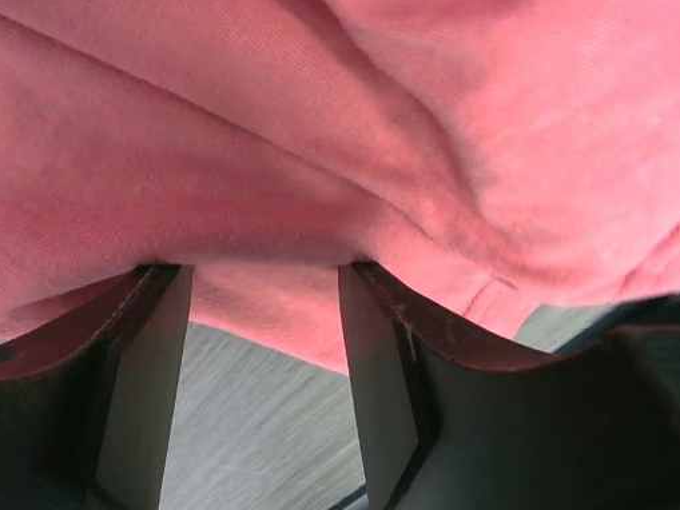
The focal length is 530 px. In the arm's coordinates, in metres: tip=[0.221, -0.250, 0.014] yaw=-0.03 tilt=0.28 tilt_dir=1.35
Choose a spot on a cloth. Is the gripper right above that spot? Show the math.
Cloth: at (274, 76)
Going straight down, the gripper lands at: (262, 256)
Offset right in the image ~ 0.002 m
Offset up in the image ~ 0.060 m
Image right, in the arm's axes = (cos(yaw), sin(yaw)) = (cos(-0.03), sin(-0.03)) = (1.000, -0.030)
Image up, in the arm's axes = (-sin(yaw), cos(yaw)) = (0.030, 1.000)
Move = offset right * image right + offset up * image up = 0.002 * (1.000, -0.030) + 0.060 * (0.030, 1.000) = (0.004, 0.060) m
Target = tip + move = (0.221, -0.250) + (0.004, 0.060) = (0.225, -0.190) m
Length of the move = sqrt(0.004**2 + 0.060**2) = 0.060 m
Lined up (within 0.02 m)? 0.060 >= 0.02, so no
